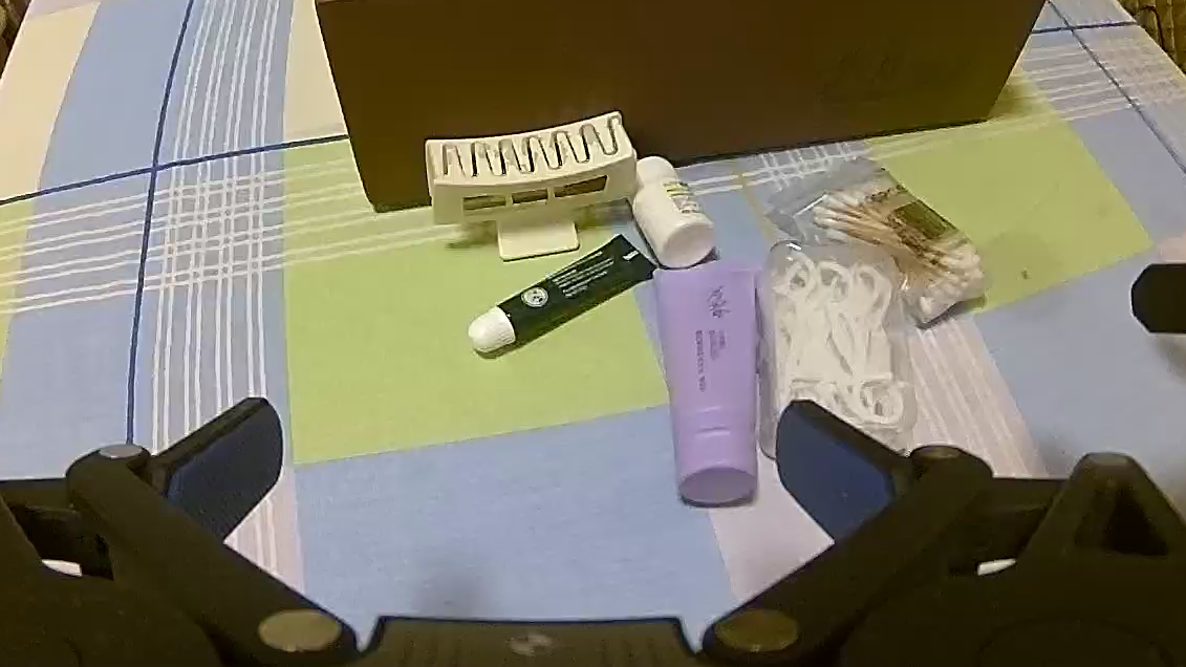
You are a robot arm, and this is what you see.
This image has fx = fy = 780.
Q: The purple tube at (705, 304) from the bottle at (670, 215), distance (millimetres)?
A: About 39 mm
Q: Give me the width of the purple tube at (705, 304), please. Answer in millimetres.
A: About 32 mm
